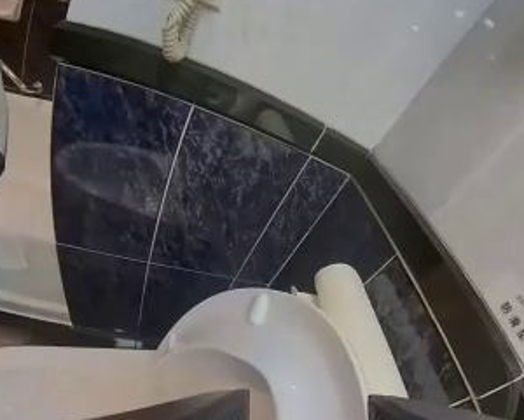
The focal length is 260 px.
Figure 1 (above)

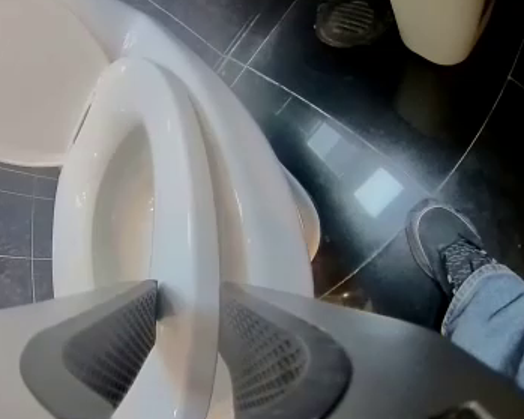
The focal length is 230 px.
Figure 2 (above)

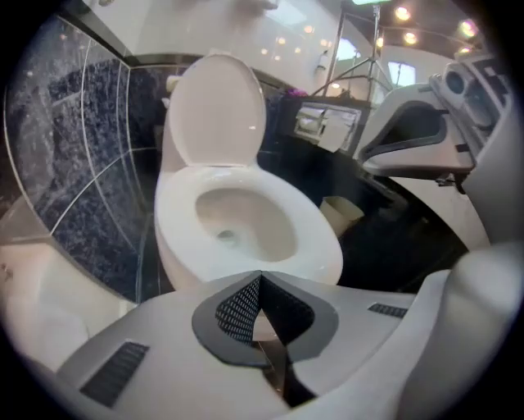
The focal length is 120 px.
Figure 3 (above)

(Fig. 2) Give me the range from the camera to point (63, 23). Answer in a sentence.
Point (63, 23) sits about 17.8 cm away.
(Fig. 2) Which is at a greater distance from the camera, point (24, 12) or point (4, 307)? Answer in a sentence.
Point (4, 307) is deeper.
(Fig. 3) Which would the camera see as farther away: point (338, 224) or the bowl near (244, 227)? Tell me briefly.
Probably point (338, 224).
